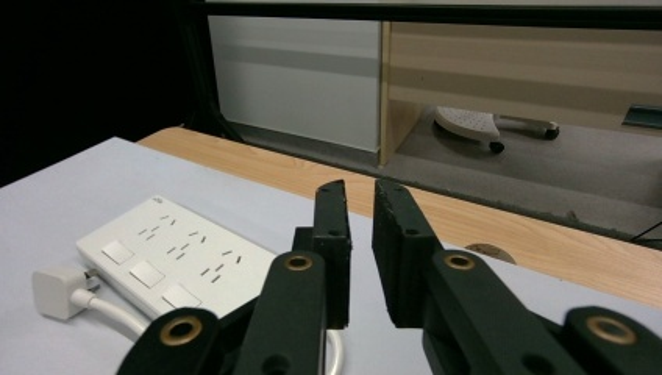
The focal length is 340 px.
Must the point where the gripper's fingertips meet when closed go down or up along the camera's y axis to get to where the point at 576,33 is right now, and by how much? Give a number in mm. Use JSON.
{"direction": "up", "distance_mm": 478}

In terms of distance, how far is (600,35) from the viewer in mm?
1012

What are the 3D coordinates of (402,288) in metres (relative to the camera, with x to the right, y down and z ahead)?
(0.017, 0.024, 0.080)

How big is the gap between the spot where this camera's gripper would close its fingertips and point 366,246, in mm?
205

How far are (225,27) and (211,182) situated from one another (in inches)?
55.03

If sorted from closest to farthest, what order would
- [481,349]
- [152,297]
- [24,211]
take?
[481,349] < [152,297] < [24,211]

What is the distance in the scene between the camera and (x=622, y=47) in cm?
100.0

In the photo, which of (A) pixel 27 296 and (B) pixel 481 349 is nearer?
(B) pixel 481 349

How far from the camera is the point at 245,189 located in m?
0.394

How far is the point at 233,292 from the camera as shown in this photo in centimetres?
24.4

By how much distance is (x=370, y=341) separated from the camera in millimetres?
235

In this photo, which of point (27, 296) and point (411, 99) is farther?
point (411, 99)

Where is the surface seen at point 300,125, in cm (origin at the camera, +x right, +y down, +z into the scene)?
(-14.5, -29.8, 165.3)

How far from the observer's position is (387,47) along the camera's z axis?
4.234 feet

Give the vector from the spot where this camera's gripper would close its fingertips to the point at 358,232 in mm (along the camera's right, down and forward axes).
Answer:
(18, 36, 214)

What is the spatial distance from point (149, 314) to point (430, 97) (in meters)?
1.289

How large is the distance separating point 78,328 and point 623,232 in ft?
4.919

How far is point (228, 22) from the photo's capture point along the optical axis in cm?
153.8

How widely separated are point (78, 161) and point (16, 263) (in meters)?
0.201

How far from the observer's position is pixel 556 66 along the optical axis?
1101 millimetres

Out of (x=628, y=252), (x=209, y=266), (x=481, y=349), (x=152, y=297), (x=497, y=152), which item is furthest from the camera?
(x=497, y=152)

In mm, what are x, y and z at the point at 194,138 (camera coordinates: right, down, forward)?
(-226, -81, 563)

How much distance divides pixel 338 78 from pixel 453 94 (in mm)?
472

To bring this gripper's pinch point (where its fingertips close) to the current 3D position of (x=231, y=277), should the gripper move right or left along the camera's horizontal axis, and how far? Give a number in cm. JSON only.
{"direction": "left", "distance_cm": 8.3}

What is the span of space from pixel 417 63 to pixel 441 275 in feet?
4.443

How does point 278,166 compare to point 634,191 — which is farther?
point 634,191

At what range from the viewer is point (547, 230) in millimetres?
342
